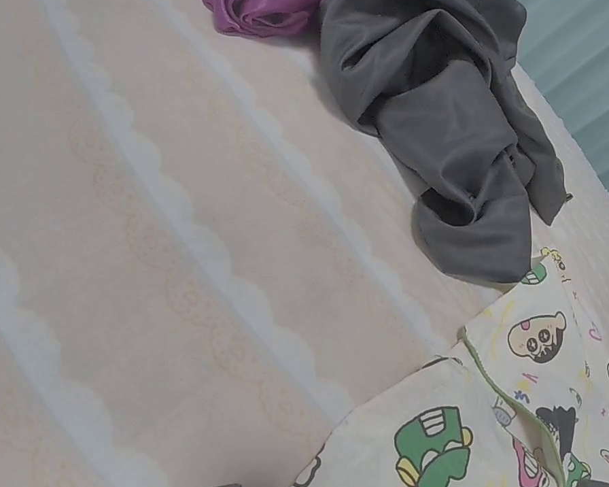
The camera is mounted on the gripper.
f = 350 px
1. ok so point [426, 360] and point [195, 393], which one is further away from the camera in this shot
point [426, 360]
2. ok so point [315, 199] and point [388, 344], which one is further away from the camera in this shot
point [315, 199]
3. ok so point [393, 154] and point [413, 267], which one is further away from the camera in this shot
point [393, 154]
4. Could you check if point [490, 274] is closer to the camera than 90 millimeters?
nope
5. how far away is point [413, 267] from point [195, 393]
143 millimeters
